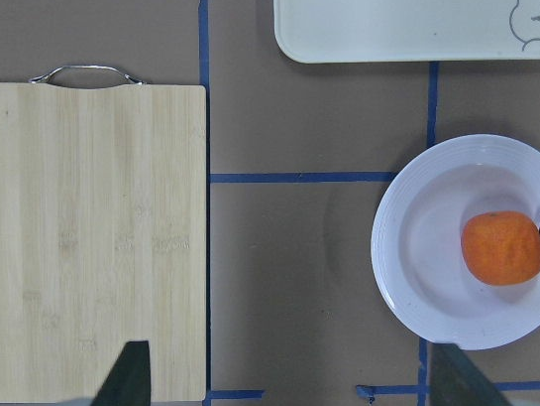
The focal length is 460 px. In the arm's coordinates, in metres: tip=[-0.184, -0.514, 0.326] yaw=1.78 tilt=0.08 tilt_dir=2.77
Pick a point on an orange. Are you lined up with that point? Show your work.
Orange: pixel (501, 245)
Where the gripper would land: (249, 234)
Offset right in the image ≈ 0.234 m
Offset up in the image ≈ -0.009 m
Image right, in the arm's axes = (cos(yaw), sin(yaw)) = (cos(1.78), sin(1.78)) = (-0.208, 0.978)
Image up, in the arm's axes = (-sin(yaw), cos(yaw)) = (-0.978, -0.208)
Move = offset right × image right + offset up × image up = 0.234 × (-0.208, 0.978) + (-0.009) × (-0.978, -0.208) = (-0.040, 0.231) m
New position = tip + move = (-0.184, -0.514) + (-0.040, 0.231) = (-0.224, -0.283) m
Distance to move = √((-0.040)² + 0.231²) = 0.234 m
Lined up (within 0.02 m)? 0.234 ≥ 0.02, so no
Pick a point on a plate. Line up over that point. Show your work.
Plate: pixel (469, 176)
Where the gripper would land: (249, 234)
Offset right in the image ≈ 0.226 m
Offset up in the image ≈ 0.056 m
Image right, in the arm's axes = (cos(yaw), sin(yaw)) = (cos(1.78), sin(1.78)) = (-0.208, 0.978)
Image up, in the arm's axes = (-sin(yaw), cos(yaw)) = (-0.978, -0.208)
Move = offset right × image right + offset up × image up = 0.226 × (-0.208, 0.978) + 0.056 × (-0.978, -0.208) = (-0.102, 0.209) m
New position = tip + move = (-0.184, -0.514) + (-0.102, 0.209) = (-0.286, -0.305) m
Distance to move = √((-0.102)² + 0.209²) = 0.233 m
Already lined up (within 0.02 m)? 0.233 ≥ 0.02, so no
